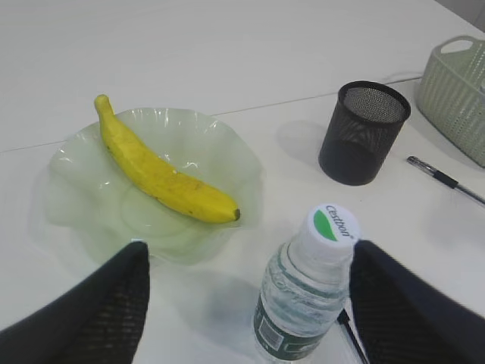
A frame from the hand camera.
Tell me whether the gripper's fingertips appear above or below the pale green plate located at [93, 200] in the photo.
The gripper's fingertips appear below the pale green plate located at [93, 200] in the photo.
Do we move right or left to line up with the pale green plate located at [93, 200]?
Compared with the jaws, the pale green plate located at [93, 200] is off to the left.
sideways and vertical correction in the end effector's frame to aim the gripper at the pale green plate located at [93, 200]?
The in-plane displacement from the gripper axis to the pale green plate located at [93, 200] amounts to 0.167 m left and 0.106 m down.
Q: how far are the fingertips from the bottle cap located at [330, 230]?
The separation between the fingertips and the bottle cap located at [330, 230] measures 0.101 m.
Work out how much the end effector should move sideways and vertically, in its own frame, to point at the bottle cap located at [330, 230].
Aligning the claw with the bottle cap located at [330, 230] in gripper coordinates takes 0.047 m right and 0.035 m down.
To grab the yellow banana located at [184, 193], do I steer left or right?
Aligning the TCP with the yellow banana located at [184, 193] requires a shift to the left.
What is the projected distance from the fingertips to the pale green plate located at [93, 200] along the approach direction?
In the gripper's forward direction, the gap from the tips to the pale green plate located at [93, 200] measures 0.267 m.
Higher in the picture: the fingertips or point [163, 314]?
In the picture, the fingertips appear higher than point [163, 314].
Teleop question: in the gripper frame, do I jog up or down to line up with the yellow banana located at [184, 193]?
In gripper coordinates, pointing straight at the yellow banana located at [184, 193] requires the gripper to move down.
